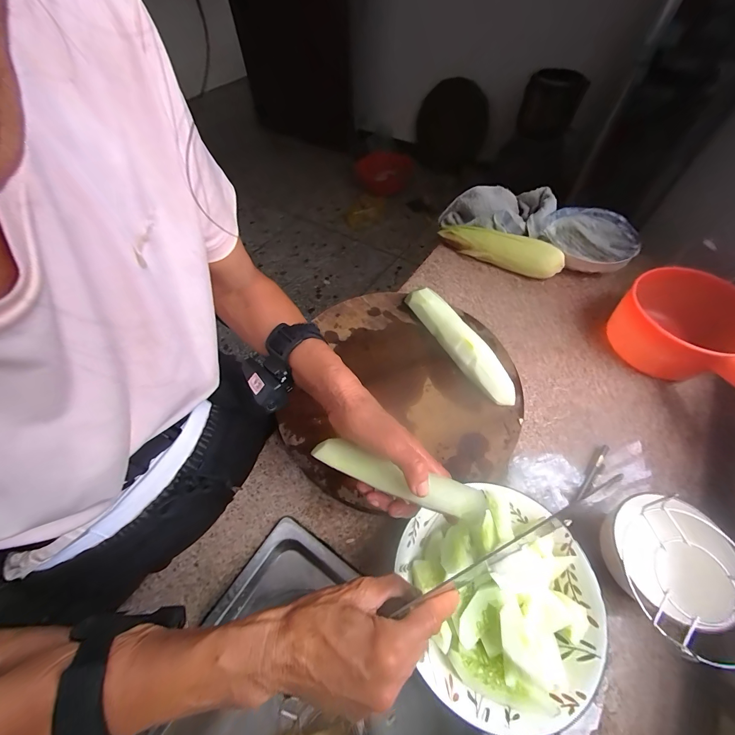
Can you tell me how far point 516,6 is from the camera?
1.485 m

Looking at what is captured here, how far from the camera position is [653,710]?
0.323m

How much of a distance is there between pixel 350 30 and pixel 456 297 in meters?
2.420

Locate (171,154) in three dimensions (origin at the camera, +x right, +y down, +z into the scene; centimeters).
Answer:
(-13.6, -14.7, 22.1)

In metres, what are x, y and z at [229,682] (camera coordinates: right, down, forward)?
(-0.091, 0.208, 0.211)

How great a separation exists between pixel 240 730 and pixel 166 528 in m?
0.307

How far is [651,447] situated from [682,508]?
0.131 meters

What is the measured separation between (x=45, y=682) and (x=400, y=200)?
239.7cm

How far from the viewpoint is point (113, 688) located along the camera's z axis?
198mm

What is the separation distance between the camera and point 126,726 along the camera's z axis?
198 mm

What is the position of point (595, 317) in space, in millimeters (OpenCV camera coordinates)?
(421, -92, 589)

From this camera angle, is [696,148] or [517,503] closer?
[517,503]

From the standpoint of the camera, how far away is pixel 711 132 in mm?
1111

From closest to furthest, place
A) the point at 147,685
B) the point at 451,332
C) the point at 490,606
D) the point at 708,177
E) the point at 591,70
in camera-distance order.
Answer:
the point at 147,685
the point at 490,606
the point at 451,332
the point at 708,177
the point at 591,70

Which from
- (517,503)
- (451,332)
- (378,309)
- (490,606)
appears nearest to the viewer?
(490,606)

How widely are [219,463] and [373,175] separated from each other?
2309 millimetres

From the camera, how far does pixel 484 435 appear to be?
1.448 feet

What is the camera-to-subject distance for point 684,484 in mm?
431

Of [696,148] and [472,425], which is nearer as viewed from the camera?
[472,425]

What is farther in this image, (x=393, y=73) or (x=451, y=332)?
(x=393, y=73)

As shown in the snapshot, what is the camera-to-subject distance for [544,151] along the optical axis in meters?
1.625

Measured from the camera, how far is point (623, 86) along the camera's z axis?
51.31 inches

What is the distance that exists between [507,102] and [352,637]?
7.457ft
